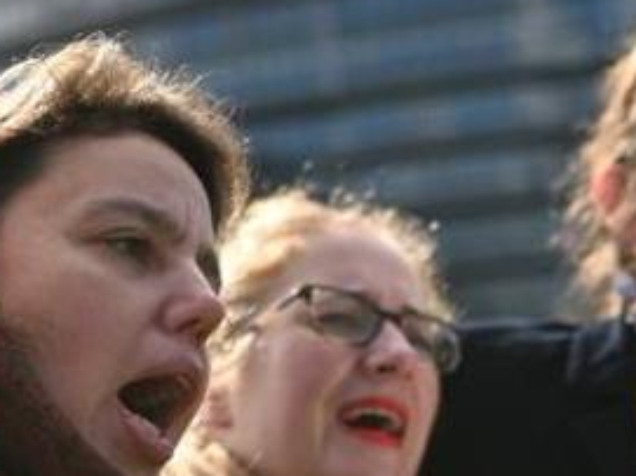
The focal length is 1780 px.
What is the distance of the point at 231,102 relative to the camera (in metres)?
2.46

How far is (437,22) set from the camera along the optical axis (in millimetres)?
58455

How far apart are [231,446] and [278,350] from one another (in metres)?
0.16

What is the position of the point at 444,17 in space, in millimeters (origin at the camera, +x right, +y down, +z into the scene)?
(4097, -7168, 58247)

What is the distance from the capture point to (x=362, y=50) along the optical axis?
193ft

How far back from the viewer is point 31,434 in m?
1.66

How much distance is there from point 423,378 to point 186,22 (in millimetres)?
58517

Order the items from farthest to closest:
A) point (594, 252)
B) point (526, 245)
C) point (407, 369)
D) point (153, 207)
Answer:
point (526, 245) > point (594, 252) > point (407, 369) > point (153, 207)

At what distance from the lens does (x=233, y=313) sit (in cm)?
267

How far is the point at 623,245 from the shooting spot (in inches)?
117

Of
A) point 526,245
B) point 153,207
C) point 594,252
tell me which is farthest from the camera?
point 526,245

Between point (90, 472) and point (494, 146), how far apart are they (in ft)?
184

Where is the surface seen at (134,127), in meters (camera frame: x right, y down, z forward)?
(-0.21, -0.12, 1.99)

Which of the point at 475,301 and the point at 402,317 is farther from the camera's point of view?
the point at 475,301

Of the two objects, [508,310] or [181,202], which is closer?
[181,202]

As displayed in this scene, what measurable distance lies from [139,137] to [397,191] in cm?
5613

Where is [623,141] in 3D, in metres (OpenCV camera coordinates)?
(0.50, -0.16, 2.96)

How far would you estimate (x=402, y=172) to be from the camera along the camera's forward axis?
58657 millimetres

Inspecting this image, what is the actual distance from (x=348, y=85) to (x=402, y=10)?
3057 mm

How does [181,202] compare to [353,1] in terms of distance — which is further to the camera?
[353,1]

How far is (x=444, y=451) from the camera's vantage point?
2770mm

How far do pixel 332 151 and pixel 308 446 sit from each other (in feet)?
185

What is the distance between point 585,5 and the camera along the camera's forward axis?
56.8 metres
